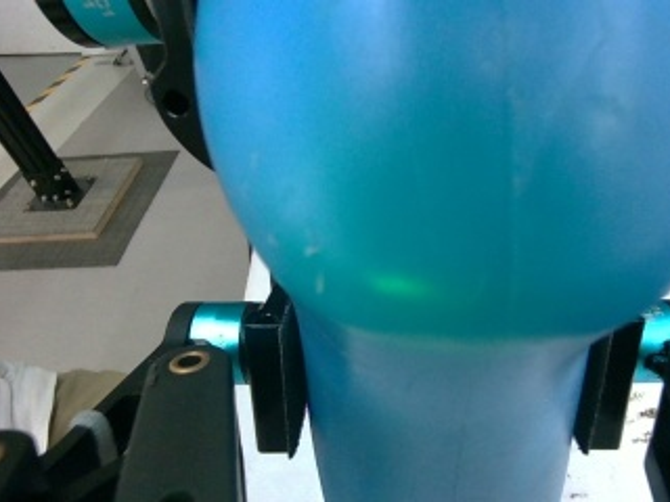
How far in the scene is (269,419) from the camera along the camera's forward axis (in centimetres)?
8.5

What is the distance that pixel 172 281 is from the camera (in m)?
1.230

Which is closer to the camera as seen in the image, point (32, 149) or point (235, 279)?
point (235, 279)

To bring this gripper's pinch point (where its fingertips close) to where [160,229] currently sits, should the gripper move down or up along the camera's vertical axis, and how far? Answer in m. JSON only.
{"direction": "up", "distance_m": 0.072}

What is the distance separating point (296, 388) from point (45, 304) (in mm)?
1329

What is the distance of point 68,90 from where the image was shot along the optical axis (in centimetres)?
215.7

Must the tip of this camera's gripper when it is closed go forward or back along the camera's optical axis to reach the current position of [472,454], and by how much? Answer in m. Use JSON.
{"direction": "back", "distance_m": 0.042}

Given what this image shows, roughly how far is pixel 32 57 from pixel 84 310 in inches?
78.39

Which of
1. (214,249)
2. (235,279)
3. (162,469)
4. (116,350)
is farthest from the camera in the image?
(214,249)

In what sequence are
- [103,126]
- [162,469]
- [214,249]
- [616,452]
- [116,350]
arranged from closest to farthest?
1. [162,469]
2. [616,452]
3. [116,350]
4. [214,249]
5. [103,126]

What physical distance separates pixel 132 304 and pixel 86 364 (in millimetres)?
177

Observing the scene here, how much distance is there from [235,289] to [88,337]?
34.6cm

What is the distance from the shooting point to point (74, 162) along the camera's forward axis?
5.390 feet

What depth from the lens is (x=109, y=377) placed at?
442 millimetres

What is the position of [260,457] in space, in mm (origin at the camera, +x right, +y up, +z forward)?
(-40, -112, 250)

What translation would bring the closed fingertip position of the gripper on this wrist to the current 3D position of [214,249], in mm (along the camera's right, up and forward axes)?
(-353, 10, 1201)

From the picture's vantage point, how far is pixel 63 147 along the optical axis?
179.3cm

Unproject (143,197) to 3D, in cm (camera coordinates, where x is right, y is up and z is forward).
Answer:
(-60.9, 17.1, 151.3)

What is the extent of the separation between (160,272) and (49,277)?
0.972ft

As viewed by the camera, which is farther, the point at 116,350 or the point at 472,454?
the point at 116,350

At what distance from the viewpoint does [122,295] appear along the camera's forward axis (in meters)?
1.204

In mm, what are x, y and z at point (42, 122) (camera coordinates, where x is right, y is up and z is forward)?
(-1173, 521, 1935)

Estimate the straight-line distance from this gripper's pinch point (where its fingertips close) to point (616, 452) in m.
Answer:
0.201

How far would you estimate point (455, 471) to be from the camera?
0.238 feet

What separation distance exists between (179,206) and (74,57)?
5.132 feet

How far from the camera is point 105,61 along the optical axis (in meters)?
2.392
